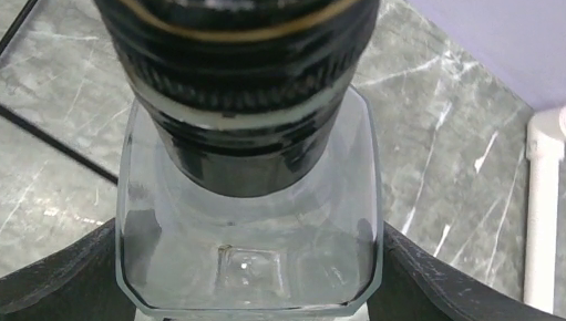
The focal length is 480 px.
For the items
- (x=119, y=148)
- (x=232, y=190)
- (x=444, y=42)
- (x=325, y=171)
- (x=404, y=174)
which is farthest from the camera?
(x=444, y=42)

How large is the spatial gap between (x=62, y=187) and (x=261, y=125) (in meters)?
0.318

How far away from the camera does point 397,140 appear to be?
44.0 cm

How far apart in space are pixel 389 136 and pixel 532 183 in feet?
0.514

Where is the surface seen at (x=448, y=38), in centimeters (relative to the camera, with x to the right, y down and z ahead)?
(16.2, -12.0, 47.4)

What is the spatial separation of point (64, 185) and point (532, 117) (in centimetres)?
43.5

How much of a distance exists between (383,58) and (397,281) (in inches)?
14.60

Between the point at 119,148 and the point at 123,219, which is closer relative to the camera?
the point at 123,219

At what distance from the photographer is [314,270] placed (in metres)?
0.114

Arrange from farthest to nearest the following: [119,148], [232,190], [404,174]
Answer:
[404,174] → [119,148] → [232,190]

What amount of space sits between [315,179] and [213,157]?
1.68 inches

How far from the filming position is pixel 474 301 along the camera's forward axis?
0.082 metres

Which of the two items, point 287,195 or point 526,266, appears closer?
point 287,195

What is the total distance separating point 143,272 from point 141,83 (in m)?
0.065

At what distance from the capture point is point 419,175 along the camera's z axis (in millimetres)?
444

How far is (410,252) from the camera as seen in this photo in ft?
0.354

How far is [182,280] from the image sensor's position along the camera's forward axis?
0.115 meters

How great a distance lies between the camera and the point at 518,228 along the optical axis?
47.4cm

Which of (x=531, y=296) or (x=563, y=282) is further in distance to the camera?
(x=563, y=282)

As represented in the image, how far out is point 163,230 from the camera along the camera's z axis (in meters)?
0.117

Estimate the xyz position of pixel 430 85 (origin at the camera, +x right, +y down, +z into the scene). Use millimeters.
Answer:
(141, -71, 460)

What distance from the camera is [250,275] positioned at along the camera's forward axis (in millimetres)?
113

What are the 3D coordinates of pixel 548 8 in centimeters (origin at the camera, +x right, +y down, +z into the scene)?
(22.0, -12.6, 39.7)
